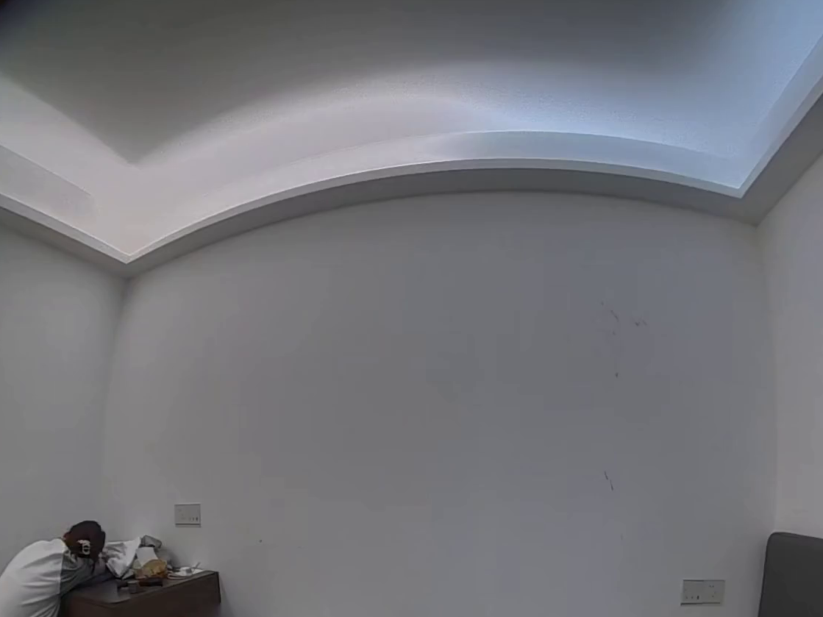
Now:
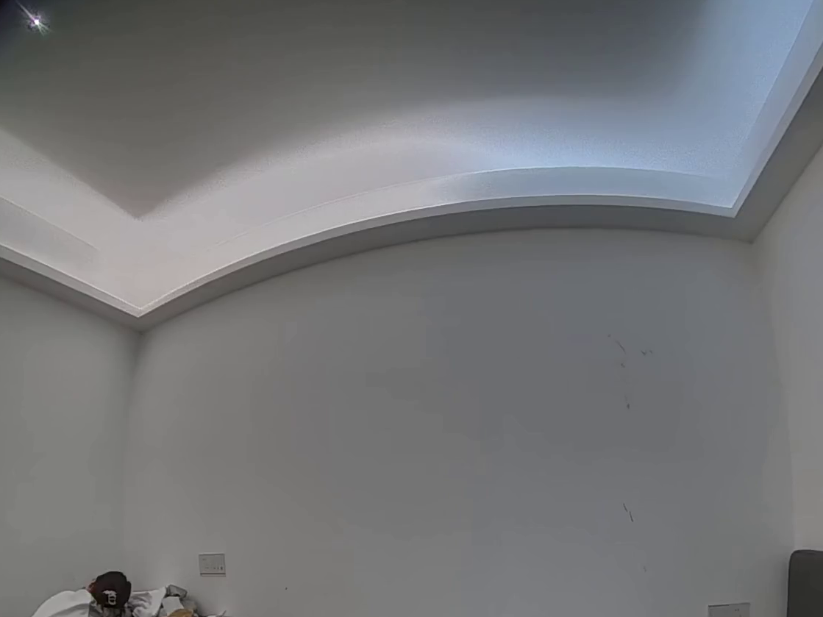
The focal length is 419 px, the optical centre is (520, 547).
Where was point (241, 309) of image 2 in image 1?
[231, 258]
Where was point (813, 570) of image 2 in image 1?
[791, 553]
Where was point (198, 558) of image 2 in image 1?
[173, 508]
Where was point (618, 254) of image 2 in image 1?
[619, 223]
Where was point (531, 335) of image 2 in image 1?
[523, 297]
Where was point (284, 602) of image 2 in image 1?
[258, 555]
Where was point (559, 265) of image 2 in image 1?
[557, 229]
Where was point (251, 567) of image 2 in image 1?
[227, 518]
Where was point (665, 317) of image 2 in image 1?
[661, 289]
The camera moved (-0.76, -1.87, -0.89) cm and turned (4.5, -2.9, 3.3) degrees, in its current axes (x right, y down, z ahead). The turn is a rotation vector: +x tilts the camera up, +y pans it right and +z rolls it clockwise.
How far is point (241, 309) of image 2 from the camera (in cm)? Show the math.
Match in image 1: (231, 258)
Lens distortion: too large to triangulate
Depth by eye: about 154.0 cm
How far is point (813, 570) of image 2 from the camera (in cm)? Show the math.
Match in image 1: (791, 553)
Lens distortion: too large to triangulate
Depth by eye: about 121.4 cm
